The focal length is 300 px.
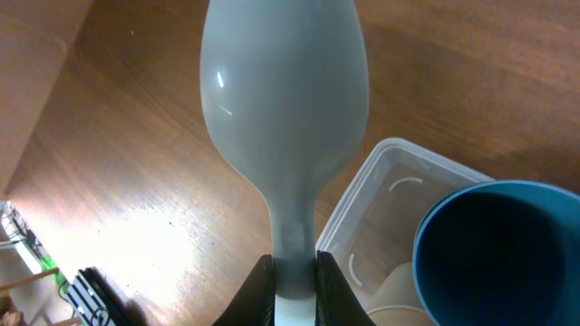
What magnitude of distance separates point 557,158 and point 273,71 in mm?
354

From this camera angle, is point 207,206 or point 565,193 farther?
point 207,206

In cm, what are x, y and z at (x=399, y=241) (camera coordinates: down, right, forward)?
(9.3, 13.1, 34.4)

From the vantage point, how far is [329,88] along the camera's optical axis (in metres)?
0.084

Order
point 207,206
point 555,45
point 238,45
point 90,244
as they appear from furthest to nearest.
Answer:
point 90,244 > point 207,206 > point 555,45 > point 238,45

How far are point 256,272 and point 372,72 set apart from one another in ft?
1.173

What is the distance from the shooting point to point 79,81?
62.9 centimetres

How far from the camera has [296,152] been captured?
0.086m

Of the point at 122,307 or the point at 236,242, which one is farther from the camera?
the point at 122,307

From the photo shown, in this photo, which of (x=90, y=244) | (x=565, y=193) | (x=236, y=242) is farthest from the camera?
(x=90, y=244)

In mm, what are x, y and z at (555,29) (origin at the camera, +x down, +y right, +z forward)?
(-141, 285, 311)

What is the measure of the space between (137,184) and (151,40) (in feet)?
0.897

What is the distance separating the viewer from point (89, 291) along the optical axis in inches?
20.44

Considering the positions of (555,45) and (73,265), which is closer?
(555,45)

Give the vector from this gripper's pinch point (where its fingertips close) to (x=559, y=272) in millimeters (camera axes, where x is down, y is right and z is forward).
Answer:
(33, 167, 84)

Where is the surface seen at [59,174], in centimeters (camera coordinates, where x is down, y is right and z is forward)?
(2.6, -48.6, 62.0)

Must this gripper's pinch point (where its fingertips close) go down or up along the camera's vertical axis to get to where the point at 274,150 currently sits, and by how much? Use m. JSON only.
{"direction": "up", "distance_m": 0.038}

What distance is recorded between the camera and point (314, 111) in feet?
0.275

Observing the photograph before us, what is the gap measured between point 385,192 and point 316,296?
0.992ft

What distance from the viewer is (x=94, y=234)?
0.556m

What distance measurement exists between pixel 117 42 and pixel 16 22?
0.182 meters

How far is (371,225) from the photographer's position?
359 millimetres

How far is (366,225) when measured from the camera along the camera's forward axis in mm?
361

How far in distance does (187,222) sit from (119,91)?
30.7 cm

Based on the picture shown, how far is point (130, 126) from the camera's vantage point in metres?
0.551

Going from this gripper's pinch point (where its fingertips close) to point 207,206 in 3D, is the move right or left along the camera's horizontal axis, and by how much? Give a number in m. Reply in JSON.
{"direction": "left", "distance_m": 0.124}

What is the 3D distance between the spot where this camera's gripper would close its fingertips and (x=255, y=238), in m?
0.337
